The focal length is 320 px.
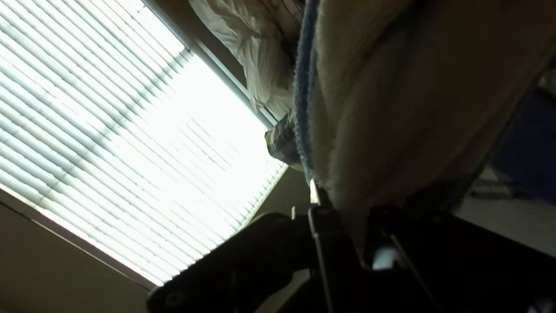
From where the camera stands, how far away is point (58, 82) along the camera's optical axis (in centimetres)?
125.6

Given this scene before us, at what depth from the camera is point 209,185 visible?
1665 mm

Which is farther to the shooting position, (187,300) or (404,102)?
(404,102)

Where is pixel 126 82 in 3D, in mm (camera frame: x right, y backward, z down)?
(-664, -1384, -328)

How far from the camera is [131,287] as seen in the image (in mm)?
1493

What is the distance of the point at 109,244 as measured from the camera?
144.2cm

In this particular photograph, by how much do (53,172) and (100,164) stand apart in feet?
0.56

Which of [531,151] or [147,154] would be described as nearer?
[531,151]

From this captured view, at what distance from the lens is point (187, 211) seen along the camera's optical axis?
161.5 centimetres

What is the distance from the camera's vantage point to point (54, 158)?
4.217ft

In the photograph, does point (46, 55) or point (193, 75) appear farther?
point (193, 75)

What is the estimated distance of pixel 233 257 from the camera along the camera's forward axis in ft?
0.33

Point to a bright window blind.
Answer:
[130, 131]

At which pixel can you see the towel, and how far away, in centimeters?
(412, 109), 11.8 centimeters

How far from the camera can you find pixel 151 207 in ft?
4.98

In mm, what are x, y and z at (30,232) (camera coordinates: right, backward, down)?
(-993, -1272, 295)

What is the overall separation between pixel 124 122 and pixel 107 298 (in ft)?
2.63

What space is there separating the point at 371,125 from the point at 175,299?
88 mm
